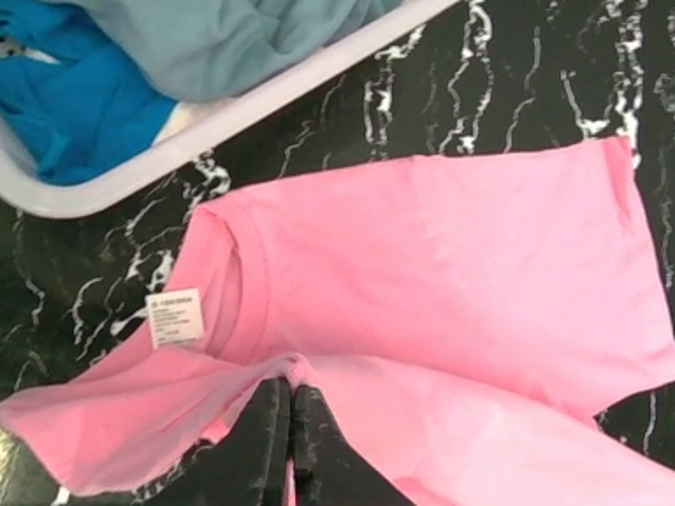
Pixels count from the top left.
Tell me the distance from the viewpoint to the spot at (507, 297).
[A] 0.252 m [B] 0.135 m [C] 0.469 m [D] 0.872 m
C
Could you check which is nearer to the camera, the spot at (169, 336) or the spot at (494, 11)?
[A] the spot at (494, 11) [B] the spot at (169, 336)
B
ok so the spot at (563, 419) and the spot at (308, 37), which one is further away from the camera in this shot
[A] the spot at (308, 37) [B] the spot at (563, 419)
B
Is the spot at (362, 438) at less than 0.52 m from the camera?
[A] No [B] Yes
B
For the log: distance between the spot at (169, 336) and the spot at (507, 297)?
[A] 0.075 m [B] 0.228 m [C] 0.131 m [D] 0.043 m
B
